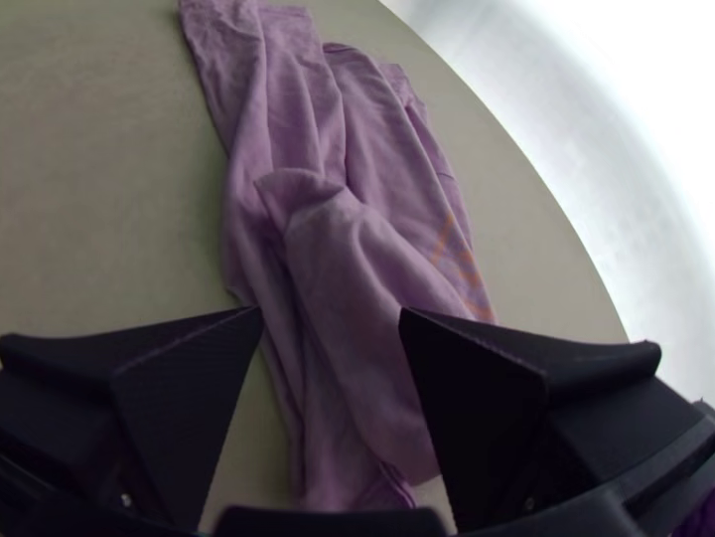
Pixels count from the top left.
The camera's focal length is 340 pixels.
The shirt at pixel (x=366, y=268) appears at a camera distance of 133 millimetres.
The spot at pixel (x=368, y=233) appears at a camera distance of 141 millimetres.
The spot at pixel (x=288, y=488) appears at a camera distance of 132 millimetres.
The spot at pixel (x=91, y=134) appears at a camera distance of 155 millimetres.
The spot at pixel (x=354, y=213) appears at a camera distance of 144 millimetres.
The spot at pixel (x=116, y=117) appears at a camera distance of 167 millimetres.
